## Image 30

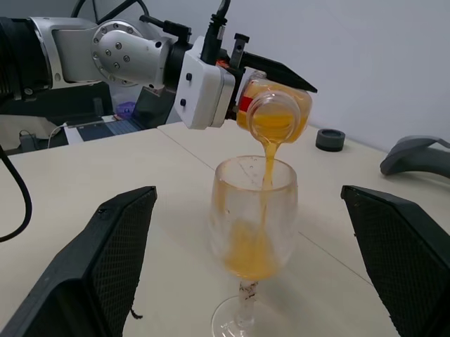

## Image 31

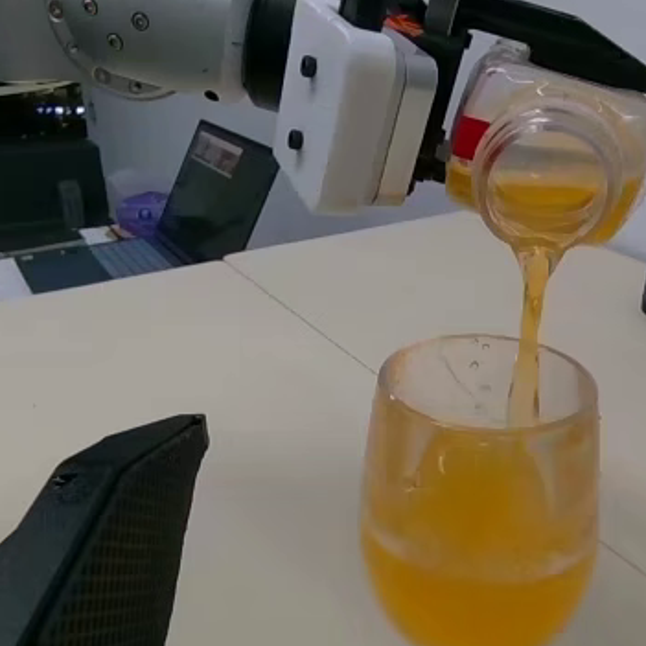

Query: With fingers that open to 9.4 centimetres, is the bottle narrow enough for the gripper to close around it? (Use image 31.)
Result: yes
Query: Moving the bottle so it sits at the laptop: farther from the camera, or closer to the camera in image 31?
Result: farther
